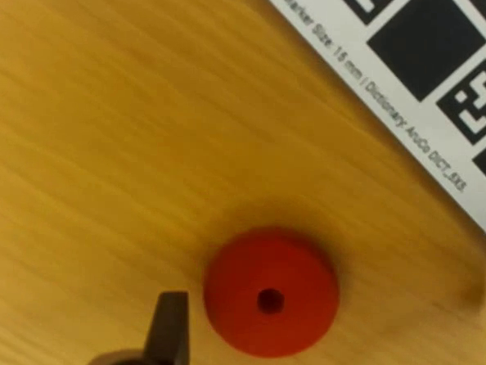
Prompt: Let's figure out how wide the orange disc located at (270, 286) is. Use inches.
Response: Something like 1.4 inches.

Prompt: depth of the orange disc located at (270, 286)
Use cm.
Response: Estimated at 15.9 centimetres.

